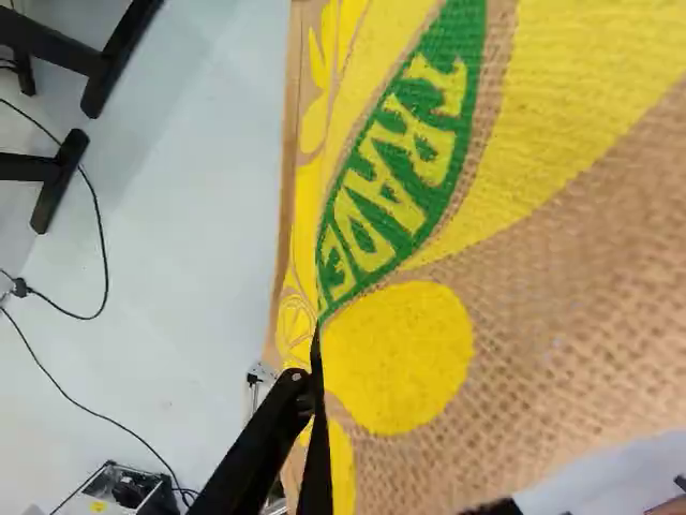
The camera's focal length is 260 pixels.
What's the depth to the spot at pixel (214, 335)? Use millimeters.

Depth: 1147mm.

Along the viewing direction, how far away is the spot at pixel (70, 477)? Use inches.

I'd estimate 62.7in.

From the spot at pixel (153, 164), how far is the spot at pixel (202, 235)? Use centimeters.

~33.5cm

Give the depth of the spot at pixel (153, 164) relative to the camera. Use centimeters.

About 101.1cm from the camera.

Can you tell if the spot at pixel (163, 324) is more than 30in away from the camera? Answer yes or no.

yes

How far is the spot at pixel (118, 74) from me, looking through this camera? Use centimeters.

Looks like 95.3cm.

